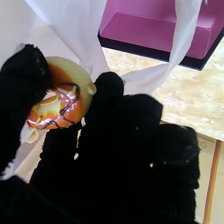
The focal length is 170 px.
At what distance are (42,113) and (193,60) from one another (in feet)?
0.579

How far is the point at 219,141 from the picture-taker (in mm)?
470

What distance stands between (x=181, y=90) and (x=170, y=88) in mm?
19

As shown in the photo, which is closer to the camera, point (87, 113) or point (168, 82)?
point (87, 113)

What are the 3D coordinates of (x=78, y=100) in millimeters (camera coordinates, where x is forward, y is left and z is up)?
(90, 18, 6)

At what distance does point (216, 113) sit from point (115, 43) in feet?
0.805

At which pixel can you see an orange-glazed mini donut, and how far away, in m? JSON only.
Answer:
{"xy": [60, 99], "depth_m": 0.086}

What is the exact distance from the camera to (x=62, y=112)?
3.48 inches

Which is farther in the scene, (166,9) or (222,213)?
(222,213)

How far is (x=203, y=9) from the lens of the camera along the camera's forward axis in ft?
0.733

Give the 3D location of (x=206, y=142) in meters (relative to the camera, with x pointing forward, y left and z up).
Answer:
(0.463, -0.223, -0.075)

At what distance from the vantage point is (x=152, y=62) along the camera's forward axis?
314 mm

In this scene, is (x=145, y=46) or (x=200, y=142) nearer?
(x=145, y=46)

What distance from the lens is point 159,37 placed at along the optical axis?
0.746 ft

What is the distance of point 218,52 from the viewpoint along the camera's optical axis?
0.862 feet

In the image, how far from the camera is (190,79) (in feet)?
1.037

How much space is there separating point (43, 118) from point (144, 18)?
0.225 meters

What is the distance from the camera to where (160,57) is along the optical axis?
0.209 meters
